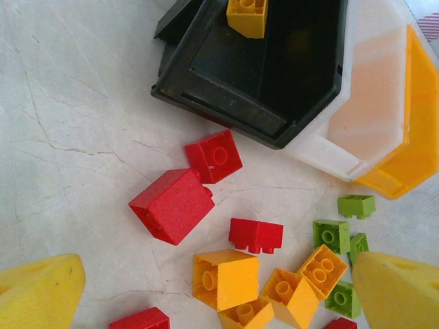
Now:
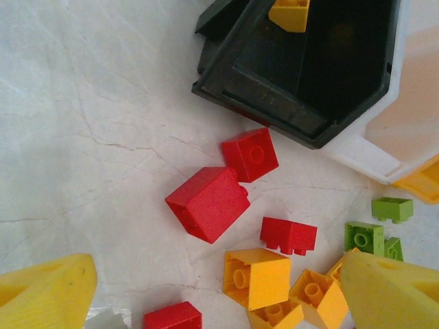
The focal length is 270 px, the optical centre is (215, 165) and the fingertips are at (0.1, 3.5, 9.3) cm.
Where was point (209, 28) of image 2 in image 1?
[168, 33]
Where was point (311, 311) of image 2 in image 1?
[282, 309]
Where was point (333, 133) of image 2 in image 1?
[293, 133]
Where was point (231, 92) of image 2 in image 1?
[190, 95]
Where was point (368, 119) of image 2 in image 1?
[325, 119]
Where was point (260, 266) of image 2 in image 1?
[227, 266]
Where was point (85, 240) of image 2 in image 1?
[42, 249]
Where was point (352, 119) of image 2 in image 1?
[309, 119]
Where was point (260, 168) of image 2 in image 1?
[224, 169]
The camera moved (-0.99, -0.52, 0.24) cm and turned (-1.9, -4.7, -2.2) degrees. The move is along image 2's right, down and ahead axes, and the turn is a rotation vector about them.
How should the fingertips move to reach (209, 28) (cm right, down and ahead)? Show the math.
Same point in image 1: (168, 33)
Lens distortion: small
Corrected for the turn = (168, 33) rotated by (1.9, 4.7, 2.2) degrees = (195, 22)
Parallax in x = 195 - 209 = -14 px
Pixels from centre = 195 - 215 = -20 px
Depth = (focal length * move right - pixels from centre * move ahead) / parallax = (270 * (-0.99) - (-20) * 0.24) / (-14) = (-267.3 - (-4.8)) / (-14) = -262.5 / (-14) = 18.8 cm
Right of the camera = (x - centre x) * depth / focal length = (209 - 215) * 18.8 / 270 = -0.4 cm
Down from the camera = (y - centre y) * depth / focal length = (28 - 165) * 18.8 / 270 = -9.5 cm
Offset = (right, down, depth) - fingertips = (-0.4, -9.5, 18.8) - (0.1, 3.5, 9.3) = (-0.5, -13.0, 9.5) cm
Between the fingers? no
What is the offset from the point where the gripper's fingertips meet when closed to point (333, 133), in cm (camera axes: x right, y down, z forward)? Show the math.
Same point in image 1: (293, 133)
Lens distortion: small
Corrected for the turn = (293, 133) rotated by (1.9, 4.7, 2.2) degrees = (319, 126)
Parallax in x = 319 - 333 = -14 px
Pixels from centre = 319 - 215 = 104 px
Depth = (focal length * move right - pixels from centre * move ahead) / parallax = (270 * (-0.99) - 104 * 0.24) / (-14) = (-267.3 - 24.96) / (-14) = -292.26 / (-14) = 20.9 cm
Right of the camera = (x - centre x) * depth / focal length = (333 - 215) * 20.9 / 270 = 9.1 cm
Down from the camera = (y - centre y) * depth / focal length = (133 - 165) * 20.9 / 270 = -2.5 cm
Offset = (right, down, depth) - fingertips = (9.1, -2.5, 20.9) - (0.1, 3.5, 9.3) = (9.0, -6.0, 11.6) cm
Between the fingers? no
